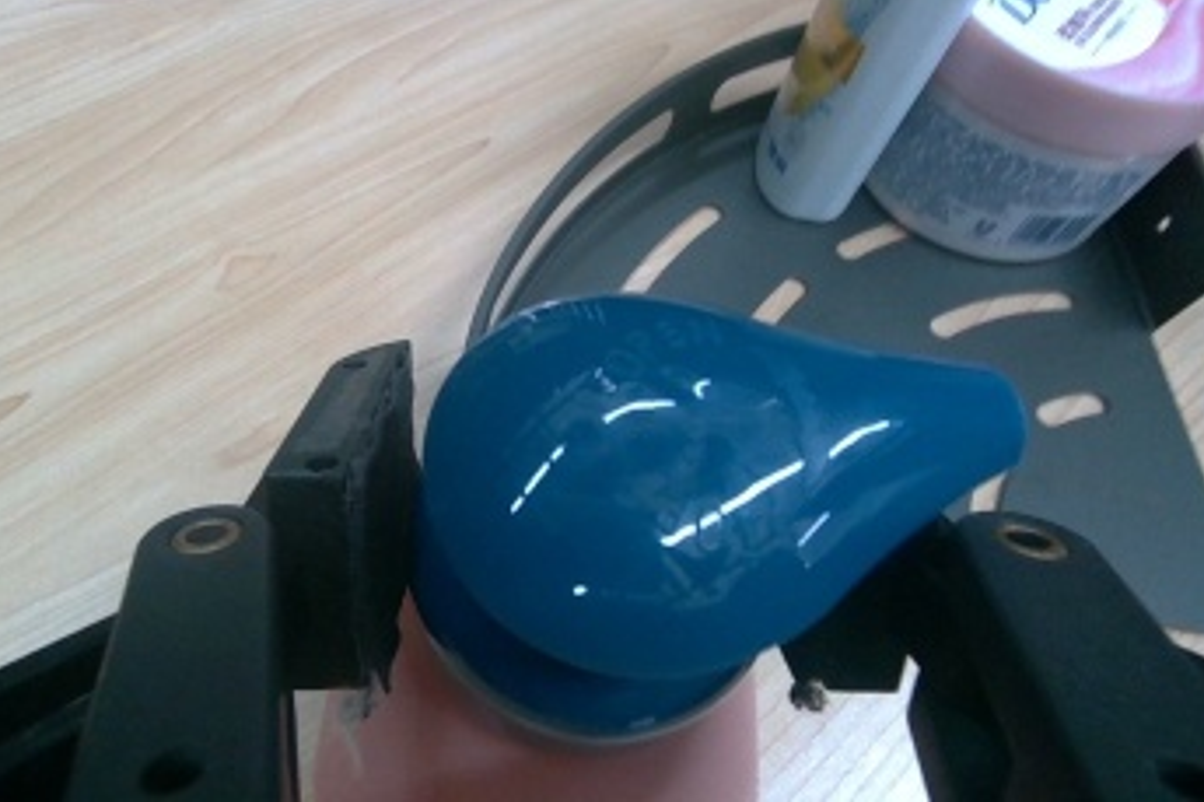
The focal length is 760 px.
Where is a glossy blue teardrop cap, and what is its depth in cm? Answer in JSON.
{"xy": [687, 460], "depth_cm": 7.2}
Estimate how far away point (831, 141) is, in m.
0.243
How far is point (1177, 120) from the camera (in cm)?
21.1
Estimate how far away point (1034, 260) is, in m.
0.264
